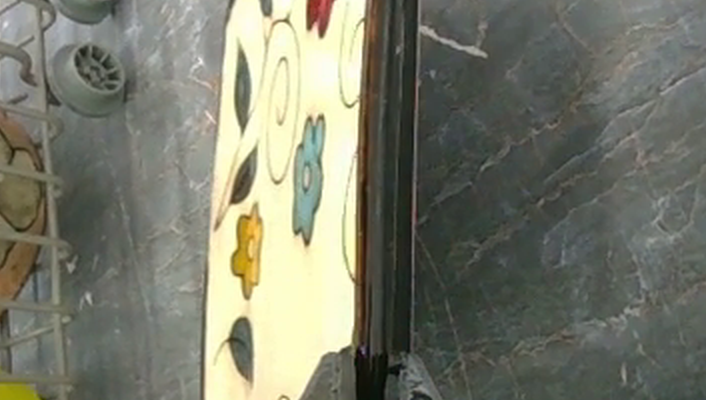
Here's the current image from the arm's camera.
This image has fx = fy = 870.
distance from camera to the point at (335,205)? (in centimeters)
Around 16.9 cm
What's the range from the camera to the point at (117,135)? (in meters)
Around 0.423 m
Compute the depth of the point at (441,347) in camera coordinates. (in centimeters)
Around 26.7 cm
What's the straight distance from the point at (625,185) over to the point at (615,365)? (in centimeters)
Around 4.9 cm
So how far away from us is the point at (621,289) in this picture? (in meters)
Around 0.229 m
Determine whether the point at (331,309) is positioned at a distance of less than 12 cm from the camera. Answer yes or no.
No
